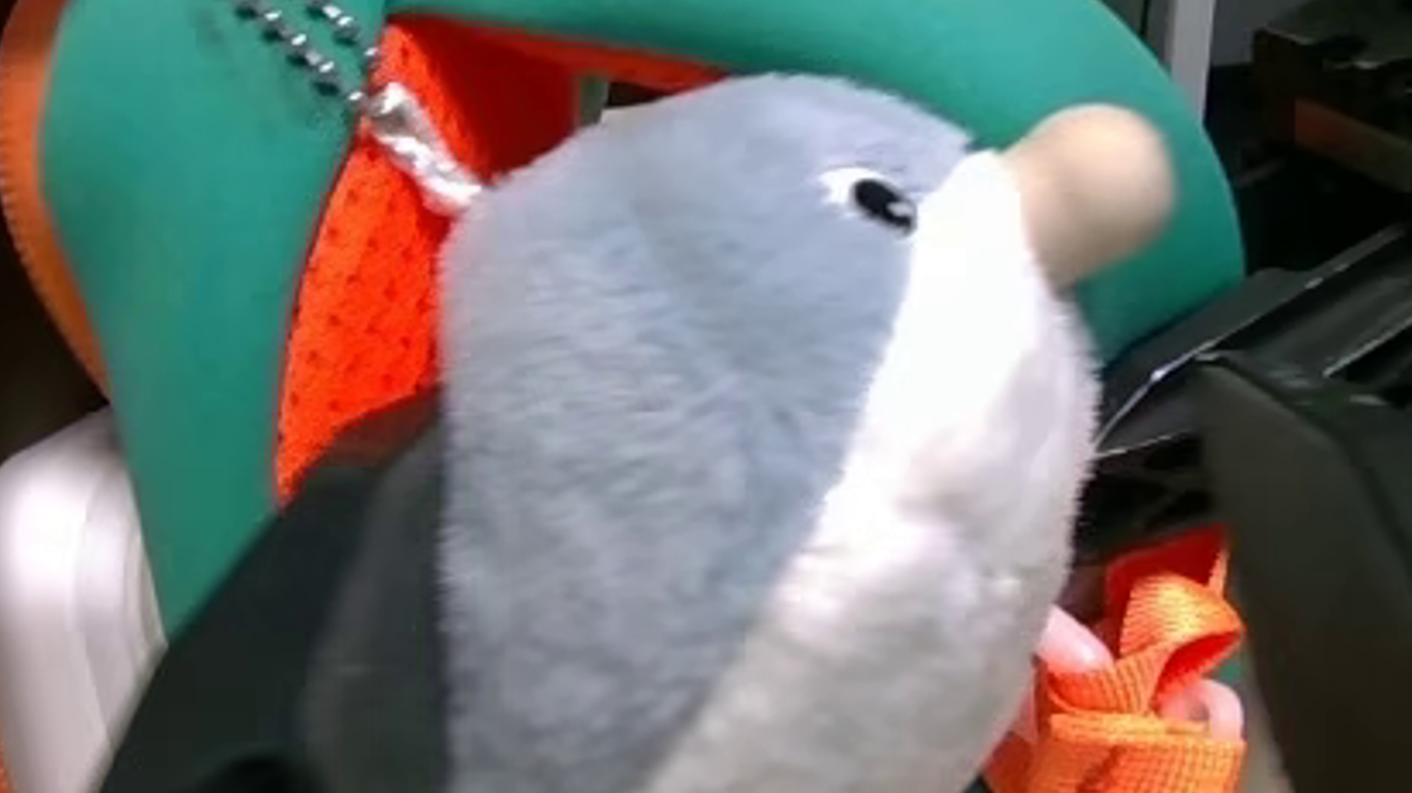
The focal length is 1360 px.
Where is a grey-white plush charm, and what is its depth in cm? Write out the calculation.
Pixel: (764, 348)
Endpoints: (452, 483), (1069, 527)
Apparent span = √((1069 - 452)² + (527 - 483)²) = 619 px
True span ≈ 5.3 cm
Distance = focal length · true span / apparent span = 1360 · 5.3 / 619 = 11.6 cm
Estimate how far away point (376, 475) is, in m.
0.10
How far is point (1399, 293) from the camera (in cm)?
17.3
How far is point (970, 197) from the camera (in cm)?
12.1
